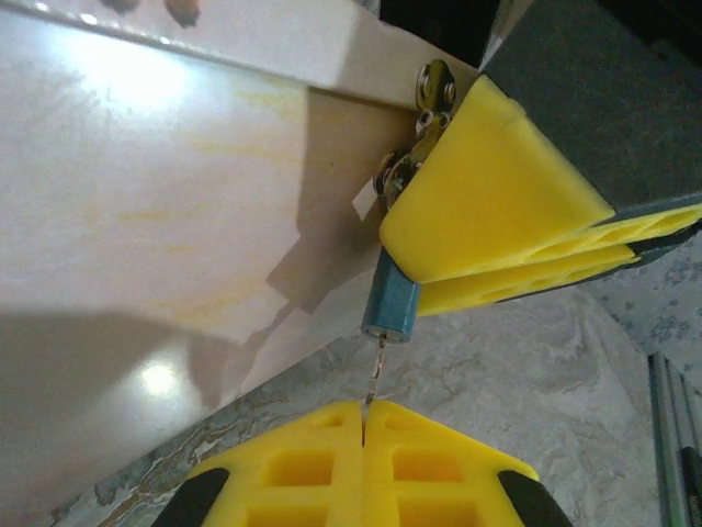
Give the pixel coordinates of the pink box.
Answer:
[165, 219]

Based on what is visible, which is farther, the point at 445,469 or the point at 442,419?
the point at 442,419

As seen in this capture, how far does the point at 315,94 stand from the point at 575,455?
1.135 ft

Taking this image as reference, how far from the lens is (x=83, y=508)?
0.431ft

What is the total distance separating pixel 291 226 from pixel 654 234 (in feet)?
0.248

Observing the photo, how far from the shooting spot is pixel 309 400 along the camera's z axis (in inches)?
8.17

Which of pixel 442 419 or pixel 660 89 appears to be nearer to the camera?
pixel 660 89

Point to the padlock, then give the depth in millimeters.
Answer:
(391, 305), 88 millimeters

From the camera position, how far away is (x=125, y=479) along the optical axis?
0.468 feet

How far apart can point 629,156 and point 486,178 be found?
23 millimetres

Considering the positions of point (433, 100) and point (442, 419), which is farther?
point (442, 419)

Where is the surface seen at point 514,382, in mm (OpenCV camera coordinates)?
(122, 91, 331)

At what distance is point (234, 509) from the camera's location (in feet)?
0.183

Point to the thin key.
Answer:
(374, 374)

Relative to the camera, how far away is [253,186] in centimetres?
6.9

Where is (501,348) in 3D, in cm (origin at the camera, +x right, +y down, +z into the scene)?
(11.9, 6.9, 35.2)

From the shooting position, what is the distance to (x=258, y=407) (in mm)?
189

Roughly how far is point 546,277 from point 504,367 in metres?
0.254

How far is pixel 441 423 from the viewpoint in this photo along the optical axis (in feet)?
0.831

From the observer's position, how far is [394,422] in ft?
0.265
